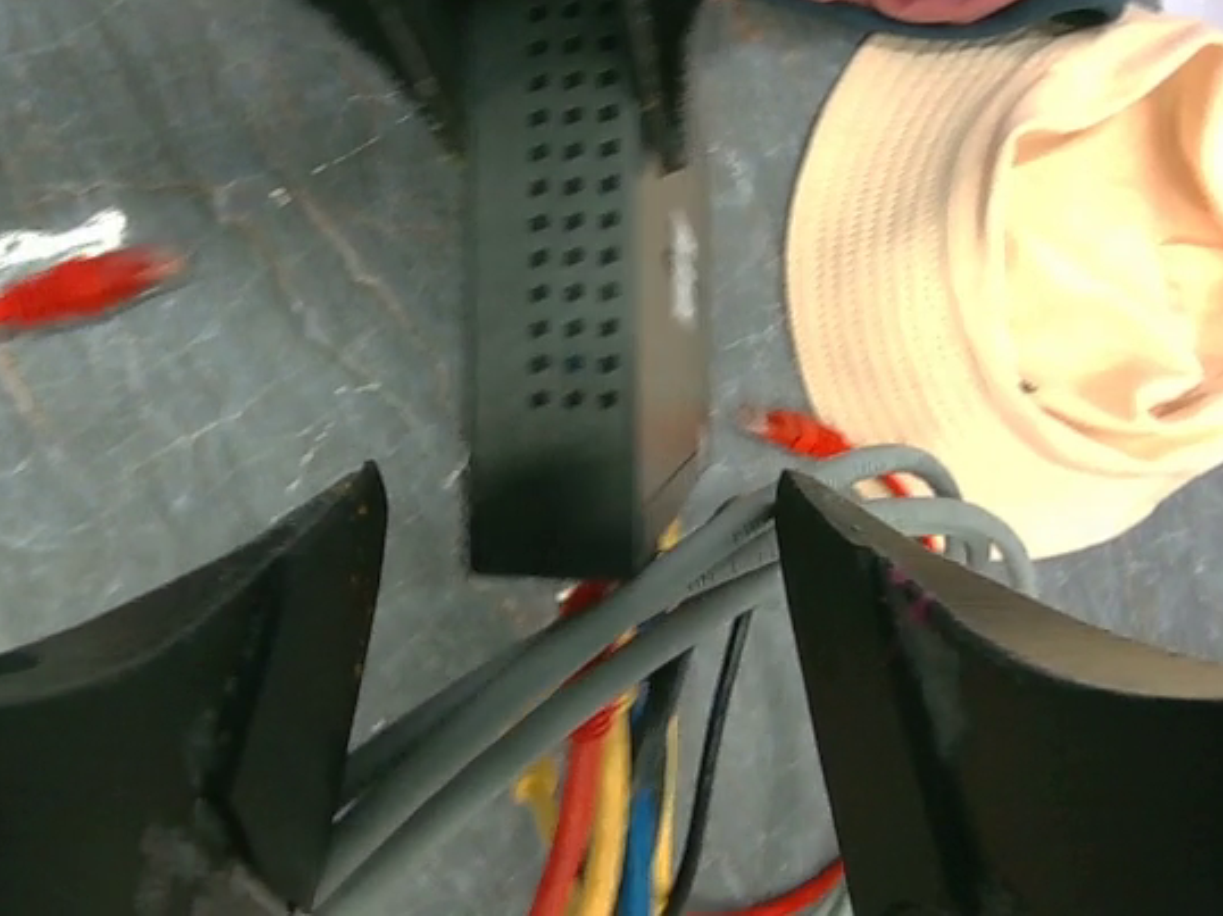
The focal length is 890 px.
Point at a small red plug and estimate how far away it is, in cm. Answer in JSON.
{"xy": [87, 285], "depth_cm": 24.0}
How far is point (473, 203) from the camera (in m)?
0.12
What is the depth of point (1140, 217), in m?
0.37
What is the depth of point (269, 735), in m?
0.09
